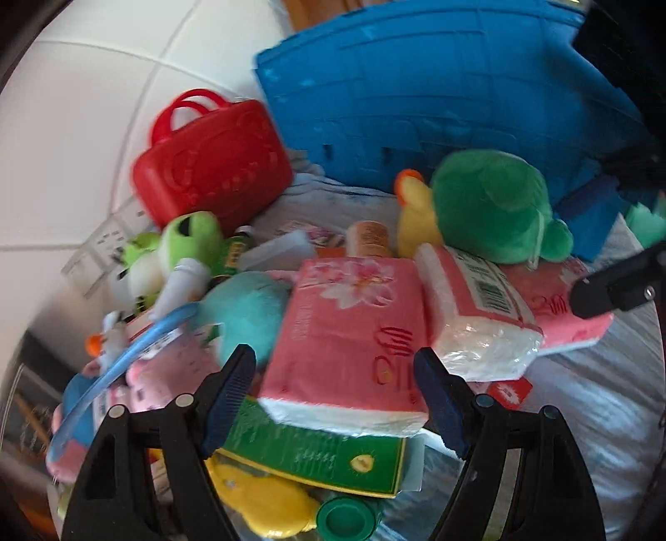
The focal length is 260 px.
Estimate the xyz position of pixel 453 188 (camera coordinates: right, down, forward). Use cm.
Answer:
(9.7, -7.5, 17.8)

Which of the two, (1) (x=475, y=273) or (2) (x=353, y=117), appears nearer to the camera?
(1) (x=475, y=273)

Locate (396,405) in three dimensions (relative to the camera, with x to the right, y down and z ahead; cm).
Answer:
(3.0, 5.7, 10.6)

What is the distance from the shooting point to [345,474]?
0.126m

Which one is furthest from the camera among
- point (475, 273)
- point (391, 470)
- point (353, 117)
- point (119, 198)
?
point (119, 198)

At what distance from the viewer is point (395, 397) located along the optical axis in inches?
4.29

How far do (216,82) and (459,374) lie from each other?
71.6 cm

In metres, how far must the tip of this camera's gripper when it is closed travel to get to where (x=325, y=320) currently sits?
0.020

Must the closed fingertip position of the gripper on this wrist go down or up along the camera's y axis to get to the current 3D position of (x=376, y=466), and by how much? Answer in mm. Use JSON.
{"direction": "down", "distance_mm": 77}

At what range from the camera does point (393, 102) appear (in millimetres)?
227

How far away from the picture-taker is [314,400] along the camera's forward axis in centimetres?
11.2

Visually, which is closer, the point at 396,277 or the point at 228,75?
the point at 396,277

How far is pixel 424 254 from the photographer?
196 mm

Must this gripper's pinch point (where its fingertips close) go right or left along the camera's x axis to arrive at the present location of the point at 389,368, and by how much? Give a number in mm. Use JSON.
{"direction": "right", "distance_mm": 28}

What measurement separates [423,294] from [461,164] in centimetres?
10.7

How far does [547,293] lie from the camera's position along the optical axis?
0.161m

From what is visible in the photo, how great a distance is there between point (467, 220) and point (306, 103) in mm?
289

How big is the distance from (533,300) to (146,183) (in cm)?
50.9

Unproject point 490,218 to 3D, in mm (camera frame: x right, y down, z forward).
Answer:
(120, -49, 164)

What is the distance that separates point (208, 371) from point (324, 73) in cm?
35.4

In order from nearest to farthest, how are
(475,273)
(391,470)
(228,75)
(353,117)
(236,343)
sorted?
(391,470), (475,273), (236,343), (353,117), (228,75)

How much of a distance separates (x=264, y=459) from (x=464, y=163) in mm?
263

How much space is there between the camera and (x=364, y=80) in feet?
0.738

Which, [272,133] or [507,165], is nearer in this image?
[507,165]

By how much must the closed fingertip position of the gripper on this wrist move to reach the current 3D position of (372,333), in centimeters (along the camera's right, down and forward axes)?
(2.2, -0.8, 0.4)

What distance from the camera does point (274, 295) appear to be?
0.214 metres

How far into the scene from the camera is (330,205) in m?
0.429
